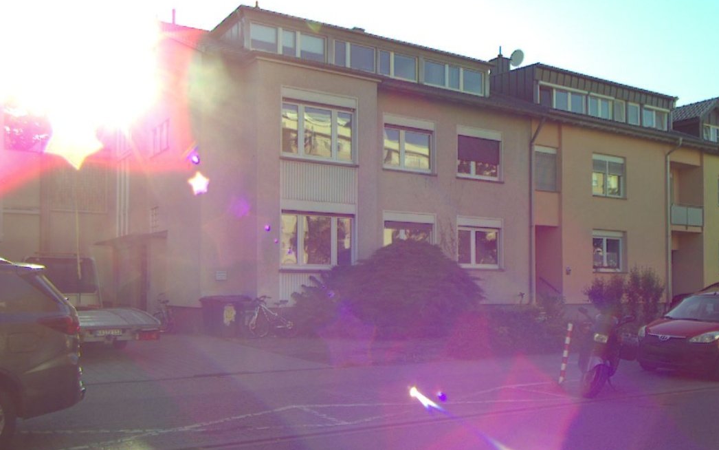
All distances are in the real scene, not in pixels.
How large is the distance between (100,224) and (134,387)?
799 inches

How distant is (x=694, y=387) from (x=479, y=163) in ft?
59.4

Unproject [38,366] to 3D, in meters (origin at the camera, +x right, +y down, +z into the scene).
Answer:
(-2.95, 1.25, 5.97)

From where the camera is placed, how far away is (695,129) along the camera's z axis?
34.3m

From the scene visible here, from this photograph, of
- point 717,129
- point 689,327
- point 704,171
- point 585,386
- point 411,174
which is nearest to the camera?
point 585,386

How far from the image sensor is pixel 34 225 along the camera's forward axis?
26627 millimetres

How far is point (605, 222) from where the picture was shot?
2882 cm

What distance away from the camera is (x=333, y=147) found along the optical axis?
811 inches

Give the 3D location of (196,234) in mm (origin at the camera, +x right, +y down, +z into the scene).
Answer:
(-4621, 260, 18836)

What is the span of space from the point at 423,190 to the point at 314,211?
5.02 meters

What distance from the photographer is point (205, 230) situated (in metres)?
18.9

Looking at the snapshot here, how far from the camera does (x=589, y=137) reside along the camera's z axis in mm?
28535

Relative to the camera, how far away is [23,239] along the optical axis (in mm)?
26366

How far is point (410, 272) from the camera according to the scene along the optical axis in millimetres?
19156

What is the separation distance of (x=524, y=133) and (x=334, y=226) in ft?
29.6

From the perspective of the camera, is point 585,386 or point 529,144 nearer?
point 585,386

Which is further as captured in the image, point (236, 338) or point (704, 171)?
point (704, 171)

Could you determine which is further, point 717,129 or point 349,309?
point 717,129

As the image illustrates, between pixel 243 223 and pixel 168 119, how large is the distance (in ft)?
15.2

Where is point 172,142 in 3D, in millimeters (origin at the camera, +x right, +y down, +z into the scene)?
(-5818, -2470, 20858)

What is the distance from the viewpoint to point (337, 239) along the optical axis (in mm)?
22070

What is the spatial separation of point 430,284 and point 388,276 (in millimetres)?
1181

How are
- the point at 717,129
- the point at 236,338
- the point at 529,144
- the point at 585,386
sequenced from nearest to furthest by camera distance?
the point at 585,386 < the point at 236,338 < the point at 529,144 < the point at 717,129
